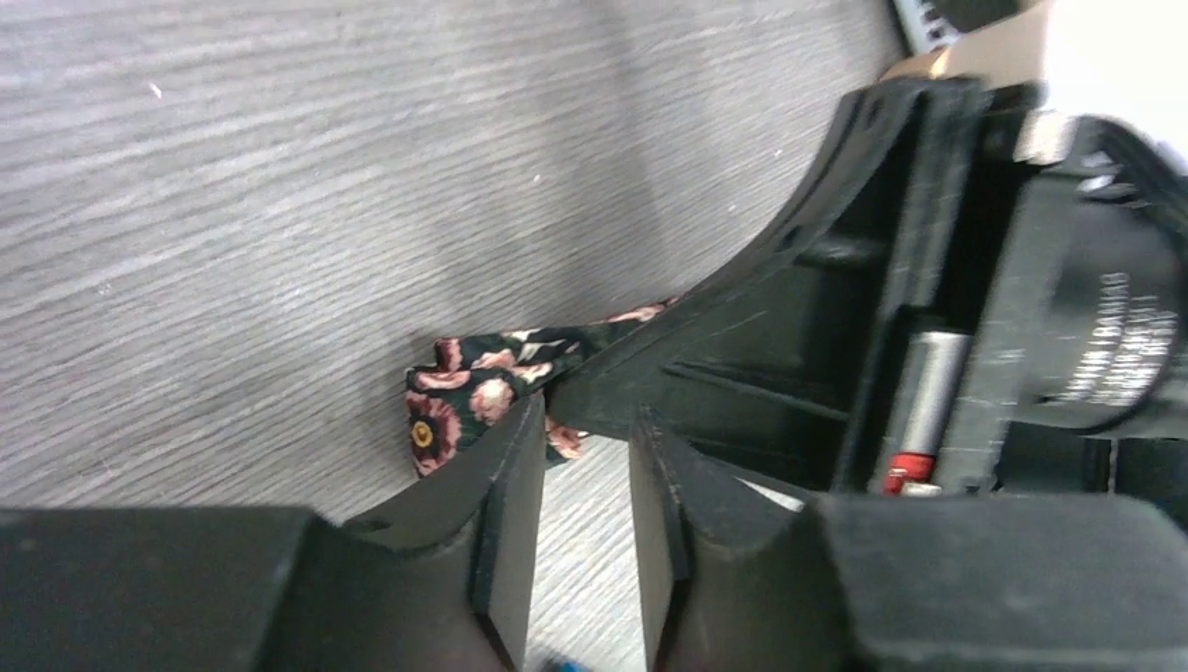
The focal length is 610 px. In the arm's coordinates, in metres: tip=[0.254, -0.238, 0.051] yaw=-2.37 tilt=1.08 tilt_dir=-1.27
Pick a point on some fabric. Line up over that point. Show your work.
Fabric: pixel (492, 367)
Spot straight below the gripper: (494, 401)
Offset right in the image ≈ -0.008 m
Offset up in the image ≈ 0.010 m
Image right, in the arm's axes = (cos(yaw), sin(yaw)) = (cos(-2.37), sin(-2.37)) = (-0.717, -0.697)
Image up, in the arm's axes = (-sin(yaw), cos(yaw)) = (0.697, -0.717)
Move = offset right × image right + offset up × image up = -0.008 × (-0.717, -0.697) + 0.010 × (0.697, -0.717) = (0.013, -0.002) m
Goal = tip + move = (0.254, -0.238) + (0.013, -0.002) = (0.267, -0.240) m
Distance to move = √(0.013² + (-0.002)²) = 0.013 m
Lined up before moving (within 0.02 m)? 0.013 < 0.02, so yes
